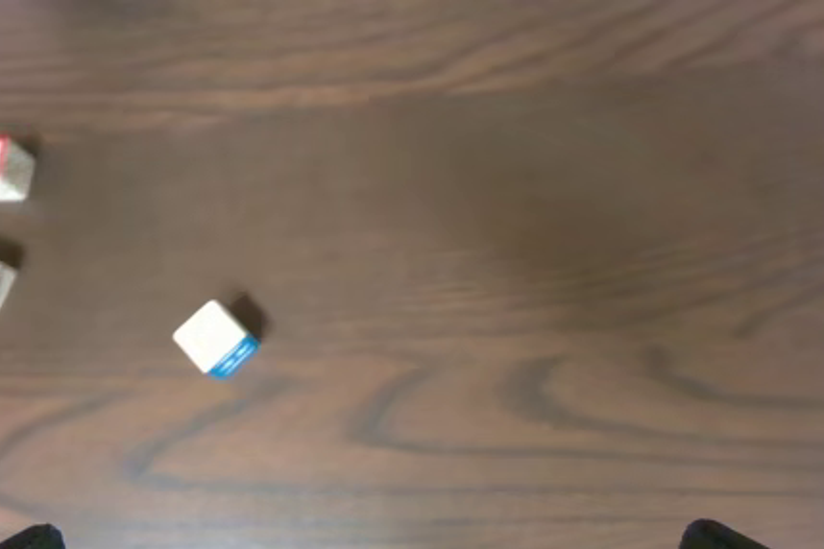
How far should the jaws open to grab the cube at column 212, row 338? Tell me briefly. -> To fit around the cube at column 212, row 338, the fingers should spread 0.039 m.
